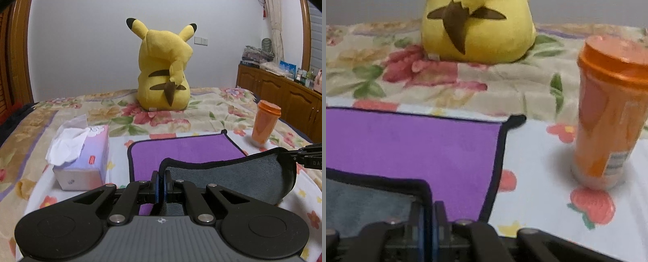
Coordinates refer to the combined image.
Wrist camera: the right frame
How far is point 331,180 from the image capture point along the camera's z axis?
0.160 meters

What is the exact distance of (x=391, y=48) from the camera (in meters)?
0.693

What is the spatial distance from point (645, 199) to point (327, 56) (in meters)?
0.736

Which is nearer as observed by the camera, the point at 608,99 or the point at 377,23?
the point at 608,99

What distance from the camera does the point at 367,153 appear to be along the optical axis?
1.039 ft

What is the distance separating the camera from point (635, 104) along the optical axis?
224 mm

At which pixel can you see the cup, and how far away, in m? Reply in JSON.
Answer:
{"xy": [616, 118], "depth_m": 0.237}

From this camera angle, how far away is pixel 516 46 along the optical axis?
0.585 meters

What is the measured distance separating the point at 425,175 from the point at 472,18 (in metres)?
0.348

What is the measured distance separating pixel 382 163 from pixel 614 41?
0.260m

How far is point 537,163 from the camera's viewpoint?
31.9 centimetres

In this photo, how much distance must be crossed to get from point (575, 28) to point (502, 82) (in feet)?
1.238

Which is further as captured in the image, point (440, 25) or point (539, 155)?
point (440, 25)

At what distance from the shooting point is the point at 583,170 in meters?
0.287

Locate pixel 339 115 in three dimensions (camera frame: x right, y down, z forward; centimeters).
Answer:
(-20.3, -2.2, 38.6)

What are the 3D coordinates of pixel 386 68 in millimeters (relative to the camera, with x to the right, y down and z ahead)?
(-195, -125, 564)

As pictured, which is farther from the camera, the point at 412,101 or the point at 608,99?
the point at 412,101

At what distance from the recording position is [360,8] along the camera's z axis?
1.587 meters
